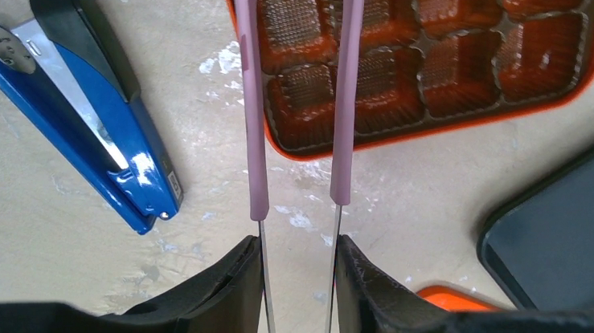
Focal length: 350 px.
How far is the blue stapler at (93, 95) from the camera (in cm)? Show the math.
Actual span: about 6.5 cm
Endpoints: (48, 138), (129, 62)
Span in pixels = sqrt((129 - 48)^2 + (138 - 62)^2) = 111 px
Depth = focal length * actual span / span in pixels = 350 * 6.5 / 111 = 20.5 cm
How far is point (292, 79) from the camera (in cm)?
22.6
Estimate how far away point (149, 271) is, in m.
0.301
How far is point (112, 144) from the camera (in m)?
0.217
